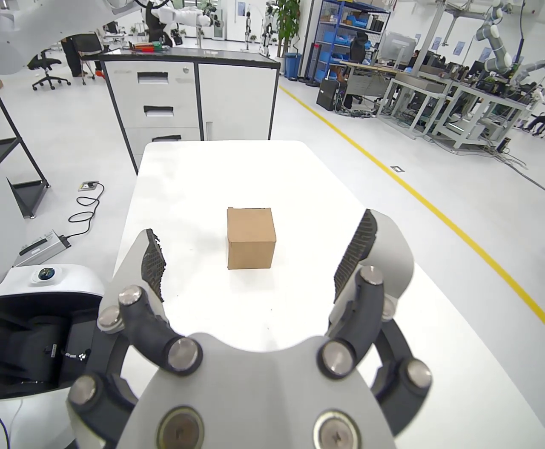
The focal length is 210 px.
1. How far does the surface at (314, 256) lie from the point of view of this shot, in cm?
42 centimetres
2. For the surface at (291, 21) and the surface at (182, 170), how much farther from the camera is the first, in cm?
341 centimetres
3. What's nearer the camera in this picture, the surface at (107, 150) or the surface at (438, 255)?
the surface at (438, 255)
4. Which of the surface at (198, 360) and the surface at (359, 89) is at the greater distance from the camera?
the surface at (359, 89)
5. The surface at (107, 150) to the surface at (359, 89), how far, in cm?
372 centimetres
